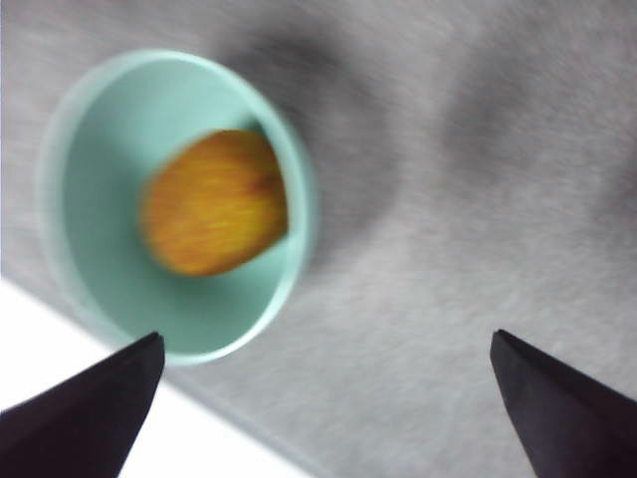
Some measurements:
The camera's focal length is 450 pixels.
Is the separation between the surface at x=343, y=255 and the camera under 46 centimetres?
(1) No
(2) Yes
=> (2)
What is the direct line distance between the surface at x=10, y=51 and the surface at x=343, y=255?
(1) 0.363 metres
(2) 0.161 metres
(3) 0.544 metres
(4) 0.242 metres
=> (4)
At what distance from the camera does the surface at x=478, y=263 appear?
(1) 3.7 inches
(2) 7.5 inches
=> (2)
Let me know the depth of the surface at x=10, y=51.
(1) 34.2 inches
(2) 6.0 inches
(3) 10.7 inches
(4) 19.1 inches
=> (3)
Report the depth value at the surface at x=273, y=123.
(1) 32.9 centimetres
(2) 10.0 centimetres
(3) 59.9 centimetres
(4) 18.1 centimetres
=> (4)
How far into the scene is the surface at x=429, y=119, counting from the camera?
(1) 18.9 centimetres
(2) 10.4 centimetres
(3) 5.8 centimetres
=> (1)
